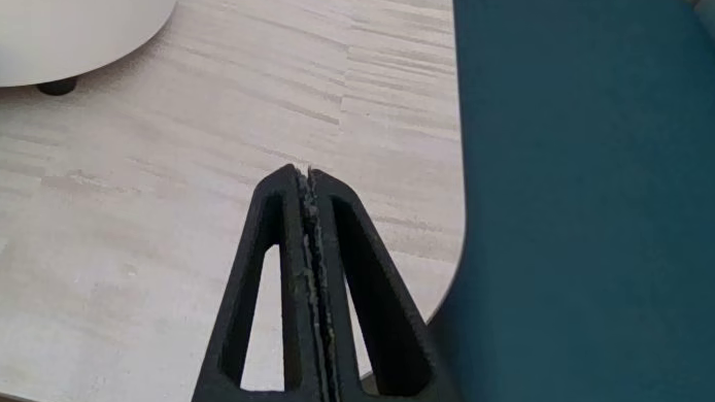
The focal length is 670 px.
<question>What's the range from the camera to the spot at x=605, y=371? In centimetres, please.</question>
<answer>67.7 centimetres</answer>
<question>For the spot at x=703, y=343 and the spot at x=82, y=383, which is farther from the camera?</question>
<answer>the spot at x=703, y=343</answer>
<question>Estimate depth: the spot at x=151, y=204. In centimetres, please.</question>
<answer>28.7 centimetres</answer>
